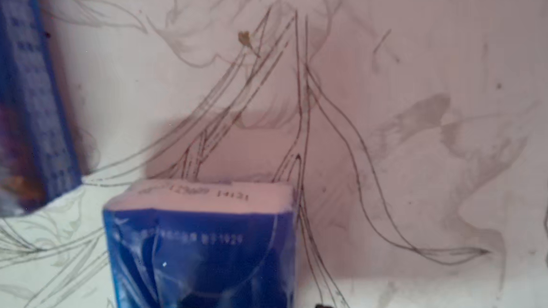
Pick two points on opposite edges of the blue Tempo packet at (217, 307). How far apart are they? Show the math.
Real size ≈ 4.7 cm
Endpoints: (117, 307), (293, 307)
Size in the image = 293 - 117 = 176 px
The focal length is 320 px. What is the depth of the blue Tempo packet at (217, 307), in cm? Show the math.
Distance = focal length · real size / size in the image = 320 · 4.7 / 176 = 8.5 cm
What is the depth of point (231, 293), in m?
0.081
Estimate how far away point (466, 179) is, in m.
0.099
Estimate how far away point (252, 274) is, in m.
0.080
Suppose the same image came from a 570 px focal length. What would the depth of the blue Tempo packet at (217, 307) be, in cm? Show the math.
Distance = focal length · real size / size in the image = 570 · 4.7 / 176 = 15.2 cm
